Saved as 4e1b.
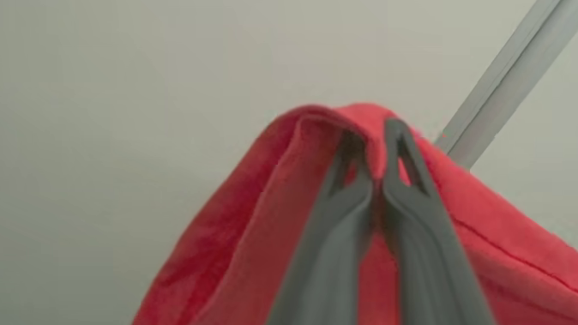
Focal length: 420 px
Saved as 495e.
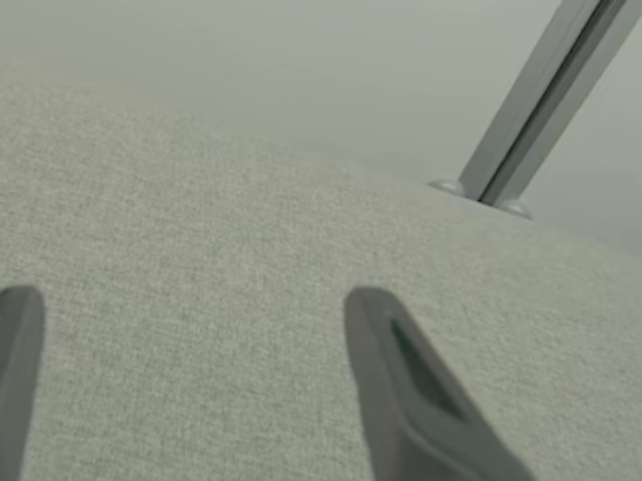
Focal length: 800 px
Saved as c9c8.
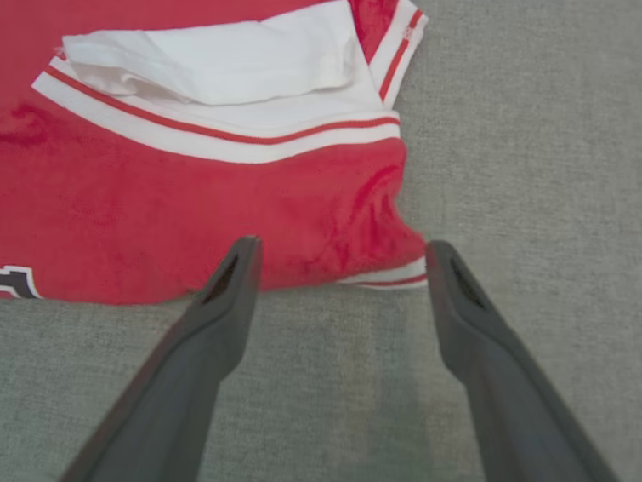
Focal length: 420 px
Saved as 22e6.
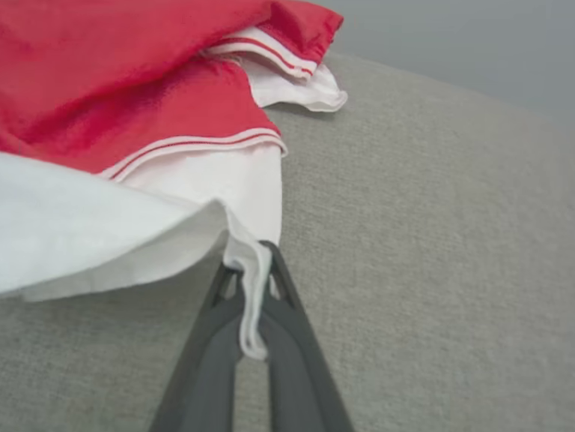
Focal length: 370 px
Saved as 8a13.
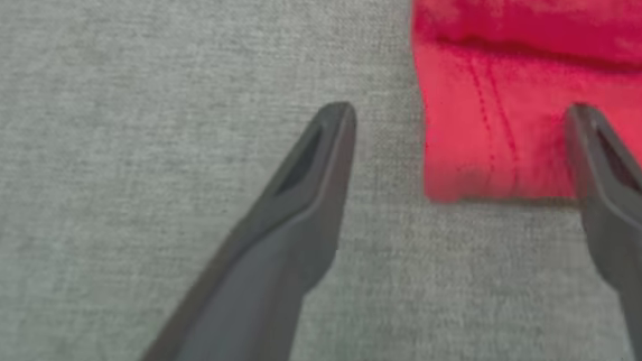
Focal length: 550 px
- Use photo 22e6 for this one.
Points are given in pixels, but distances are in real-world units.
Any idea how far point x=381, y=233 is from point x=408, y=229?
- 1.7 centimeters
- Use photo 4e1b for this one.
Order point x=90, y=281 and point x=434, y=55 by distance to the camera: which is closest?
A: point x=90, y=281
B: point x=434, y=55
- B: point x=434, y=55
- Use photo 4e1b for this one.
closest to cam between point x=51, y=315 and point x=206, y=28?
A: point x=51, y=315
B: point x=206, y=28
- B: point x=206, y=28
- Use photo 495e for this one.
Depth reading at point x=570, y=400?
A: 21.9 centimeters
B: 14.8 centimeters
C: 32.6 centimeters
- C: 32.6 centimeters
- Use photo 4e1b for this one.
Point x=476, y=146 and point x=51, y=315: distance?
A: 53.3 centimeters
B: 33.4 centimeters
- A: 53.3 centimeters
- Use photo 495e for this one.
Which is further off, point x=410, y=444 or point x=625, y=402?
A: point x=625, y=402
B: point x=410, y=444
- A: point x=625, y=402
